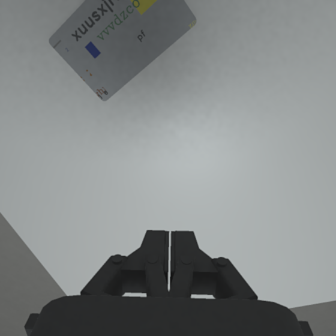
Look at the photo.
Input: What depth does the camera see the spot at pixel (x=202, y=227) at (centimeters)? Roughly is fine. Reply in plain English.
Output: 27 cm from the camera.
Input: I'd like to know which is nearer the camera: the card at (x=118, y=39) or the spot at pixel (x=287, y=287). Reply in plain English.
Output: the card at (x=118, y=39)
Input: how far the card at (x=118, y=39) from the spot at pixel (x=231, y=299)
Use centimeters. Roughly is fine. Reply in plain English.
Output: Close to 17 cm.
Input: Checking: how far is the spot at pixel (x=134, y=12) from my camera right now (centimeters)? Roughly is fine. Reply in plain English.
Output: I'd estimate 18 cm.
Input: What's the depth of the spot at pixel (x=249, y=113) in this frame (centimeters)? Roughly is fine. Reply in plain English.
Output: Roughly 21 cm.
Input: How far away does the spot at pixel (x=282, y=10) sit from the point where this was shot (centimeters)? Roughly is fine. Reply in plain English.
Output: I'd estimate 18 cm.
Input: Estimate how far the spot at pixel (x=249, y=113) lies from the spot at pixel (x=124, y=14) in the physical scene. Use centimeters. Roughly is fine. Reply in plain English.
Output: I'd say 11 cm.
